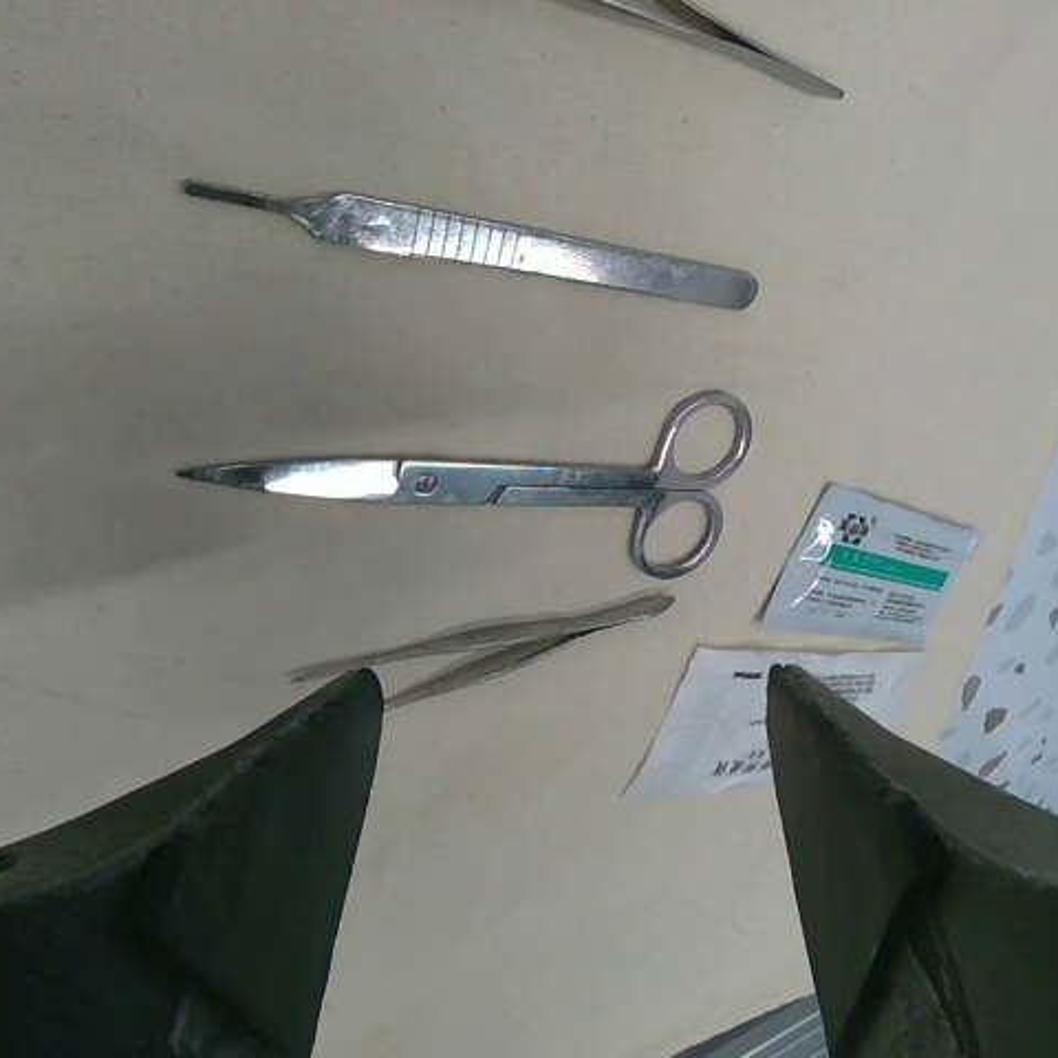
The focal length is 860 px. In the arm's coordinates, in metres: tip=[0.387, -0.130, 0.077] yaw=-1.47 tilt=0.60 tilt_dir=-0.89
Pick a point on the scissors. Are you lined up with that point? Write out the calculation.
Scissors: at (366, 479)
Going straight down, the gripper lands at: (447, 526)
Gap right in the image ~ -0.016 m
Gap up in the image ~ 0.017 m
Image right, in the arm's axes = (cos(yaw), sin(yaw)) = (cos(-1.47), sin(-1.47)) = (0.101, -0.995)
Image up, in the arm's axes = (-sin(yaw), cos(yaw)) = (0.995, 0.101)
Move = gap right * image right + gap up * image up = -0.016 * (0.101, -0.995) + 0.017 * (0.995, 0.101) = (0.015, 0.018) m
New position = tip + move = (0.387, -0.130) + (0.015, 0.018) = (0.402, -0.112) m
Length of the move = sqrt(0.015**2 + 0.018**2) = 0.023 m
Lined up (within 0.02 m)? 0.023 >= 0.02, so no
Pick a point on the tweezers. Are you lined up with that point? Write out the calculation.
Tweezers: at (523, 640)
Going straight down, the gripper lands at: (447, 526)
Gap right in the image ~ 0.017 m
Gap up in the image ~ -0.037 m
Image right, in the arm's axes = (cos(yaw), sin(yaw)) = (cos(-1.47), sin(-1.47)) = (0.101, -0.995)
Image up, in the arm's axes = (-sin(yaw), cos(yaw)) = (0.995, 0.101)
Move = gap right * image right + gap up * image up = 0.017 * (0.101, -0.995) + (-0.037) * (0.995, 0.101) = (-0.035, -0.021) m
New position = tip + move = (0.387, -0.130) + (-0.035, -0.021) = (0.352, -0.151) m
Length of the move = sqrt((-0.035)**2 + (-0.021)**2) = 0.041 m
Lined up (within 0.02 m)? 0.041 >= 0.02, so no
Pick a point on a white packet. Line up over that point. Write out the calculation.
White packet: at (869, 567)
Going straight down, the gripper lands at: (447, 526)
Gap right in the image ~ 0.140 m
Gap up in the image ~ -0.052 m
Image right, in the arm's axes = (cos(yaw), sin(yaw)) = (cos(-1.47), sin(-1.47)) = (0.101, -0.995)
Image up, in the arm's axes = (-sin(yaw), cos(yaw)) = (0.995, 0.101)
Move = gap right * image right + gap up * image up = 0.140 * (0.101, -0.995) + (-0.052) * (0.995, 0.101) = (-0.038, -0.145) m
New position = tip + move = (0.387, -0.130) + (-0.038, -0.145) = (0.349, -0.275) m
Length of the move = sqrt((-0.038)**2 + (-0.145)**2) = 0.150 m
Lined up before moving (within 0.02 m)? 0.150 >= 0.02, so no
